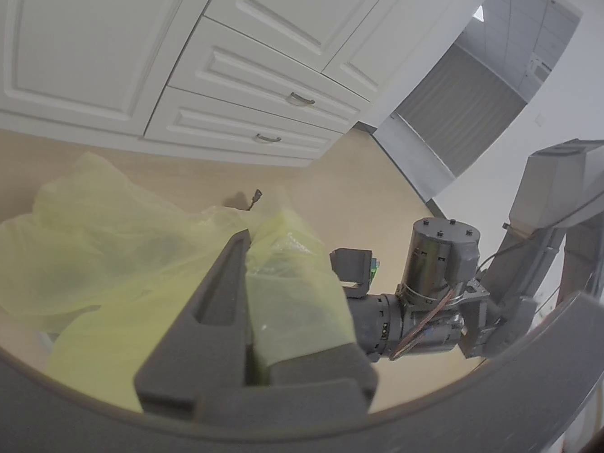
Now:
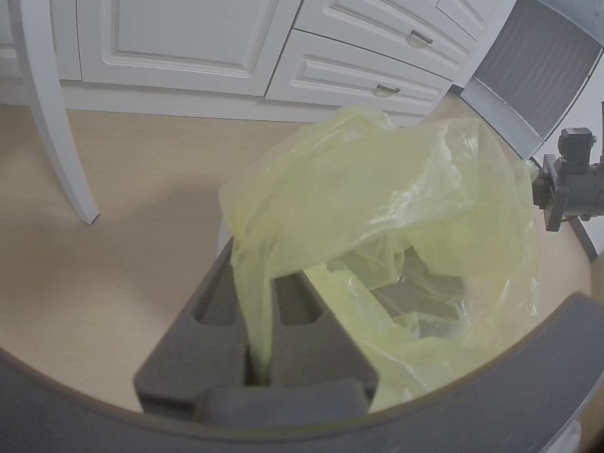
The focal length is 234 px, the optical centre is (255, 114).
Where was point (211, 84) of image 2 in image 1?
[95, 121]
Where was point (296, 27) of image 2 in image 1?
[170, 85]
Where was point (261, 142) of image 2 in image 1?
[136, 175]
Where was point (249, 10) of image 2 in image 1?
[126, 68]
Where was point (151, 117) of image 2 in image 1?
[44, 140]
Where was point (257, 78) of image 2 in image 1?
[136, 122]
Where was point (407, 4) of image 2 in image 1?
[286, 71]
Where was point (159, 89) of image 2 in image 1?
[51, 119]
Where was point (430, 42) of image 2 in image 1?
[312, 102]
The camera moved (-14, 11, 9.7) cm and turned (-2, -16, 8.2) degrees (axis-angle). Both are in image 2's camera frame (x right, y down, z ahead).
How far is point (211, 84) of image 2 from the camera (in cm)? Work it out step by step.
Same point in image 1: (95, 121)
Lens distortion: too large to triangulate
Depth ≈ 50.3 cm
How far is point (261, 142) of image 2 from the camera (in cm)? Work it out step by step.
Same point in image 1: (136, 175)
Lens distortion: too large to triangulate
Depth ≈ 56.6 cm
